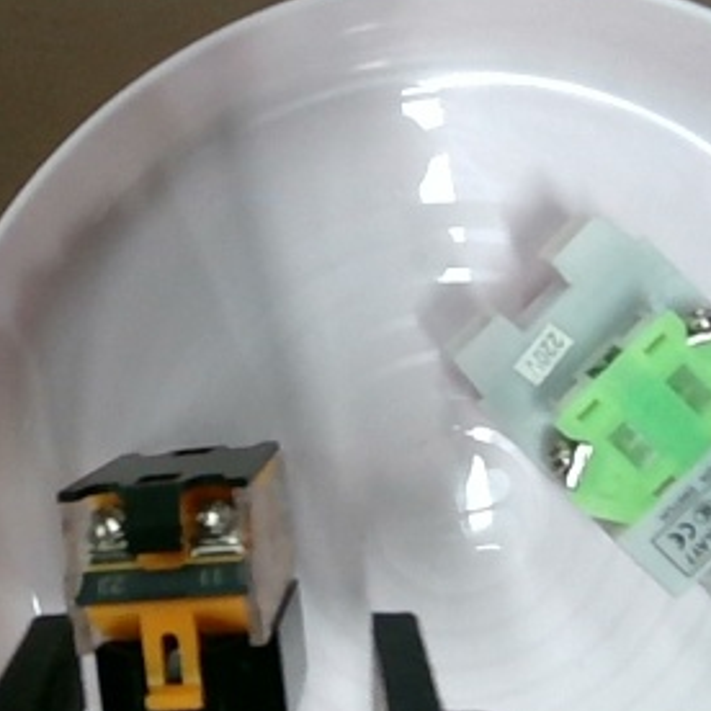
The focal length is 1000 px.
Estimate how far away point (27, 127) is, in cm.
16.9
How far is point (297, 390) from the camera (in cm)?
17.3
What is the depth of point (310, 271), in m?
0.170
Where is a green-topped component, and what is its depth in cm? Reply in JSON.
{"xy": [663, 400], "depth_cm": 14.6}
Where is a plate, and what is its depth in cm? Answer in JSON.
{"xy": [246, 256], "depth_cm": 16.9}
